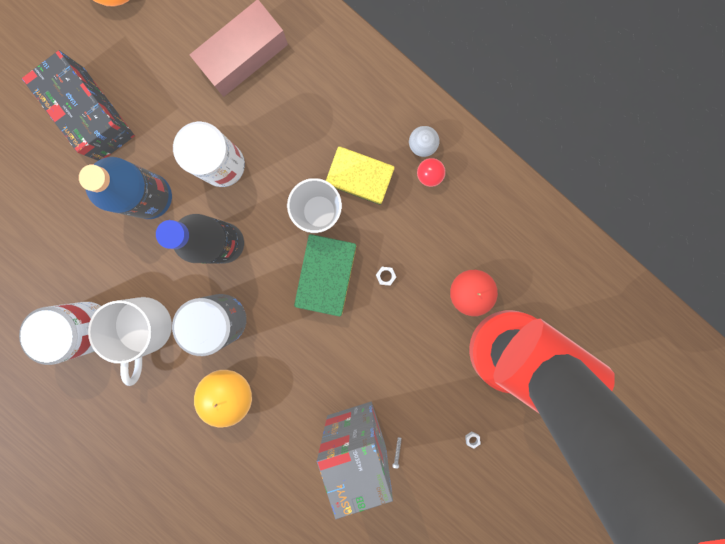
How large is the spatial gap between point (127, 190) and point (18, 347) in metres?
0.331

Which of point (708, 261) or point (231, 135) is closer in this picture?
point (231, 135)

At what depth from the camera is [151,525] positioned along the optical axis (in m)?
0.829

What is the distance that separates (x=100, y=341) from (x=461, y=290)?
49.5cm

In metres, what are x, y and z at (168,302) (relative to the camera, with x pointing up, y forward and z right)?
(-0.044, 0.825, -0.284)

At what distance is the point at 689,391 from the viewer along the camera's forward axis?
82.8 cm

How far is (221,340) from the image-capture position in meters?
0.716

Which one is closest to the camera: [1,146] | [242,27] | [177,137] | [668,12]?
[177,137]

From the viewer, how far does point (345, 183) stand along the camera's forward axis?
79.7 cm

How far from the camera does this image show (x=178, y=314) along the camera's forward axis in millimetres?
715

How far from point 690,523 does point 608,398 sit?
180 mm

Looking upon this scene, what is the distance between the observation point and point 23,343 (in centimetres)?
71.6

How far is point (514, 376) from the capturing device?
601mm

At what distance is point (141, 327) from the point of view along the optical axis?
0.822m

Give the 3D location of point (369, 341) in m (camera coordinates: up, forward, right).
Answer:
(-0.102, 0.826, 0.011)

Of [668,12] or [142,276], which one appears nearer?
[142,276]

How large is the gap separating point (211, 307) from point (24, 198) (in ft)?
1.160
